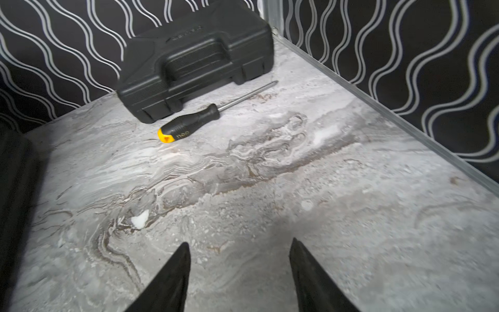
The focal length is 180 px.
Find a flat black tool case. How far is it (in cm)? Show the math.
Pixel: (194, 62)
Edges: (116, 91), (269, 24)
Span in pixels = √((269 - 116)² + (91 - 24)²) = 167 px
Physical span ≈ 22.6 cm
Depth = focal length · physical span / span in pixels = 180 · 22.6 / 167 = 24.4 cm
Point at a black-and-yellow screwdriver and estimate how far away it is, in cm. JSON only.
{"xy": [188, 124], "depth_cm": 23.9}
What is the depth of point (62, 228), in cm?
21.1
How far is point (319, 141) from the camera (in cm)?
19.8
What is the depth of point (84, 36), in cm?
33.8
